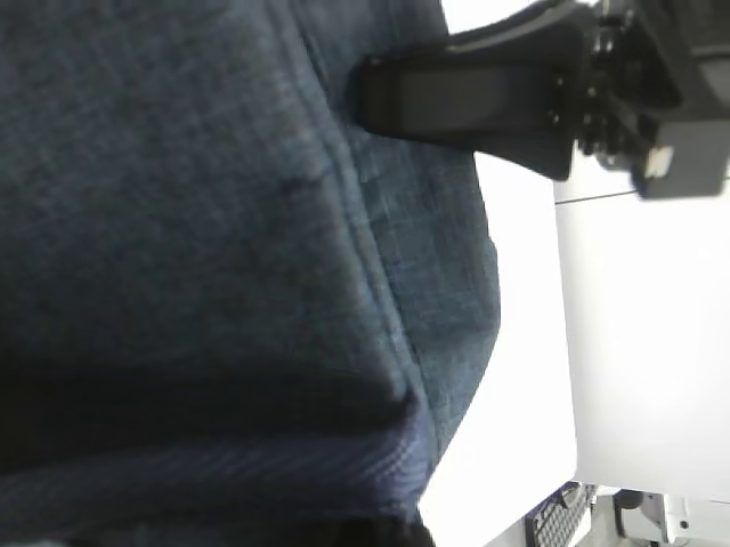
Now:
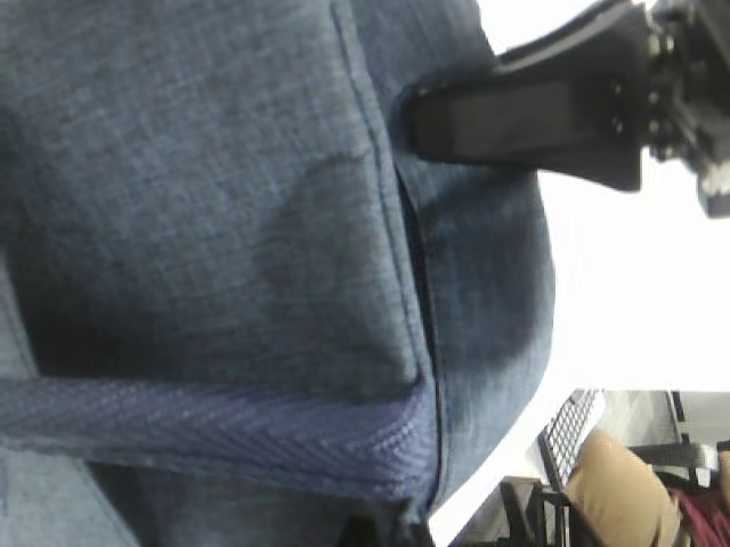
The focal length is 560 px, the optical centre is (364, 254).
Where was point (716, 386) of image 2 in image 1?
[695, 492]
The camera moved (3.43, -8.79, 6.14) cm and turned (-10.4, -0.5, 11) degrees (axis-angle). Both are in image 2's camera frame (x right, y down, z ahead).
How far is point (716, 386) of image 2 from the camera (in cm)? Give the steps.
In image 1: (695, 492)
Lens distortion: small
Corrected for the turn = (695, 492) rotated by (10.4, 0.5, -11) degrees = (714, 317)
Disparity in y = 317 - 386 = -69 px
Pixels from centre = 317 - 254 = 63 px
Depth = (focal length * move down - pixels from centre * move ahead) / disparity = (560 * (-8.79) - 63 * 6.14) / (-69) = (-4922.4 - 386.82) / (-69) = -5309.22 / (-69) = 76.9 cm
